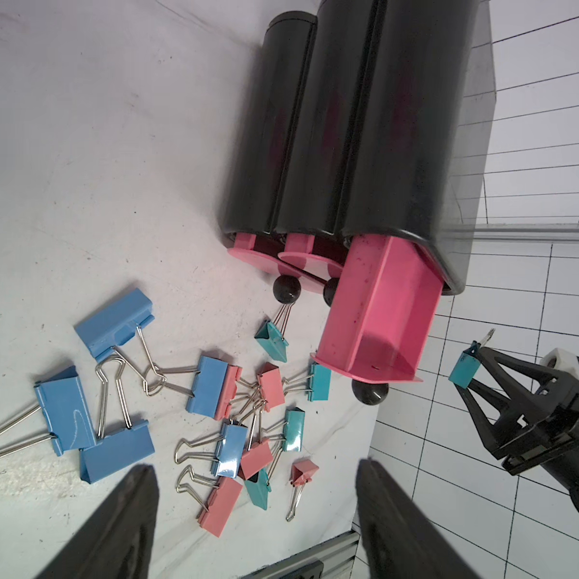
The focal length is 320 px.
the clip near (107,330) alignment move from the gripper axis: left: 9.5 cm; down: 3.8 cm
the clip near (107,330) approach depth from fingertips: 12.8 cm
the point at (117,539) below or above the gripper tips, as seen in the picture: below
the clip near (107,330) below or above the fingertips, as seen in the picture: above
